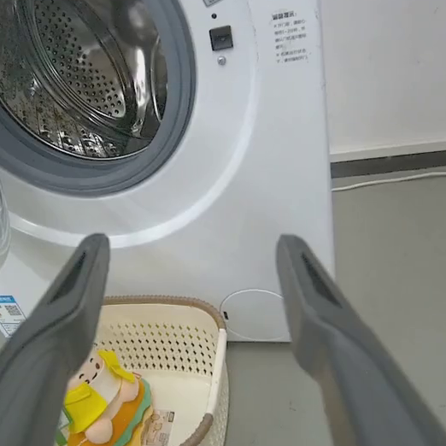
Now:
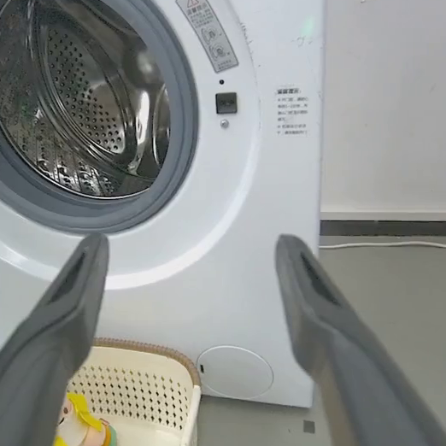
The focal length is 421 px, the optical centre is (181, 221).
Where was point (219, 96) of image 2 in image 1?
[213, 32]
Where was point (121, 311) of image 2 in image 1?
[137, 268]
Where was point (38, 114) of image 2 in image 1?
[34, 86]
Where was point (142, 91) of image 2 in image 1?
[136, 49]
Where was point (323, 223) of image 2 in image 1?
[334, 165]
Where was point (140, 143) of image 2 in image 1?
[141, 104]
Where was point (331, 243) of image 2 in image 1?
[345, 184]
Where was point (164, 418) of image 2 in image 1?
[194, 366]
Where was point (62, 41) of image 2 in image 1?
[49, 7]
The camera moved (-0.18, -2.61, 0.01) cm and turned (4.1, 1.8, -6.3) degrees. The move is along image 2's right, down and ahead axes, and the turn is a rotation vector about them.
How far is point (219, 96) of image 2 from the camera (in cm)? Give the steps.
In image 1: (213, 32)
Lens distortion: small
Without the rotation = (213, 32) rotated by (-4.1, -1.8, 6.3) degrees = (217, 71)
Disparity in y = 71 - 96 = -25 px
Pixels from centre = 71 - 221 = -150 px
Depth = (focal length * move down - pixels from centre * move ahead) / disparity = (421 * (-2.61) - (-150) * 0.01) / (-25) = (-1098.81 - (-1.5)) / (-25) = -1097.31 / (-25) = 43.9 cm
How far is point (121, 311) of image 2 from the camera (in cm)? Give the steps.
In image 1: (137, 268)
Lens distortion: small
Without the rotation = (137, 268) rotated by (-4.1, -1.8, 6.3) degrees = (116, 293)
Disparity in y = 293 - 311 = -18 px
Pixels from centre = 293 - 221 = 72 px
Depth = (focal length * move down - pixels from centre * move ahead) / disparity = (421 * (-2.61) - 72 * 0.01) / (-18) = (-1098.81 - 0.72) / (-18) = -1099.53 / (-18) = 61.1 cm
